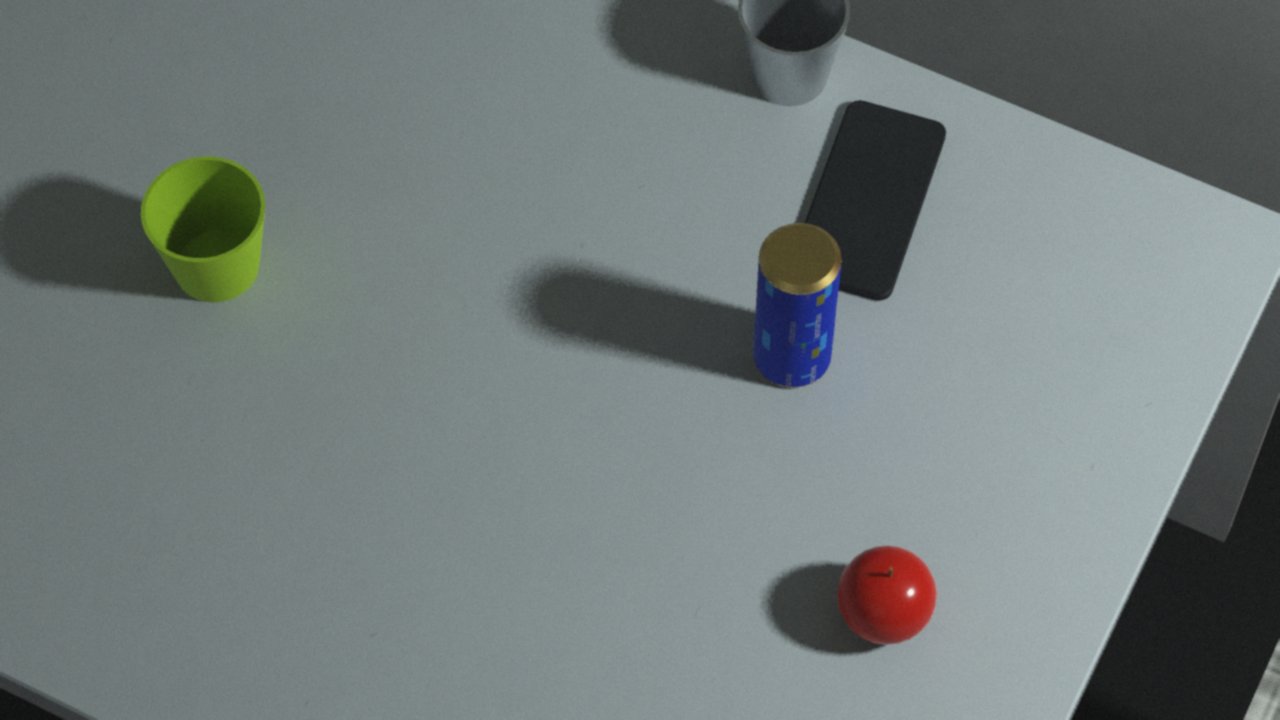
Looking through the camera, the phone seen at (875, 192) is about 2.16 m away.
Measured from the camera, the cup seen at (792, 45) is 2.23 m away.
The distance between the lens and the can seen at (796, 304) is 2.00 m.
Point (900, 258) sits 2.14 m from the camera.
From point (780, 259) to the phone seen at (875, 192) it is 0.19 m.
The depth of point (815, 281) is 1.98 m.
